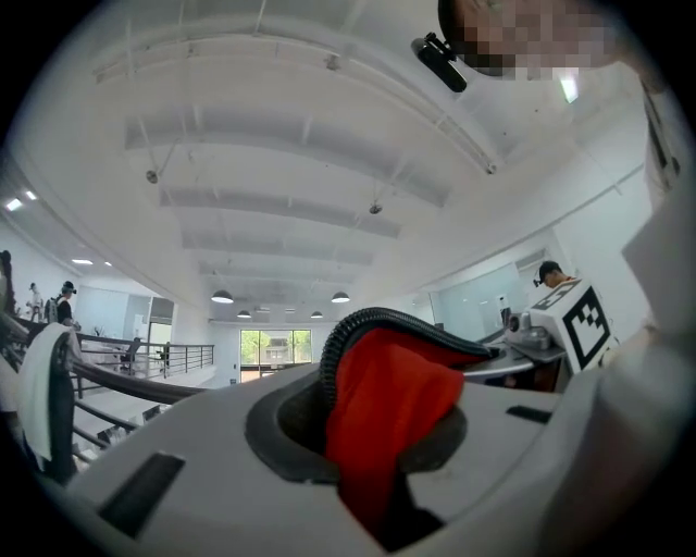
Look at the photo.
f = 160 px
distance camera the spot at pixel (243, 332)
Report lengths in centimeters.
Somewhere near 672.3cm.
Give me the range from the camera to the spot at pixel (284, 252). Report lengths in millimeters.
Depth: 4396mm.
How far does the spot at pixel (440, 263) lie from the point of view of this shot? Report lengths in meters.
Estimated at 3.136m.
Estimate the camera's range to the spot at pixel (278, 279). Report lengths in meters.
5.441m or so.
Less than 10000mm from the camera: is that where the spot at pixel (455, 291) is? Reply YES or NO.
YES.
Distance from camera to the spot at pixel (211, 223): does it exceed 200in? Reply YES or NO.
NO.
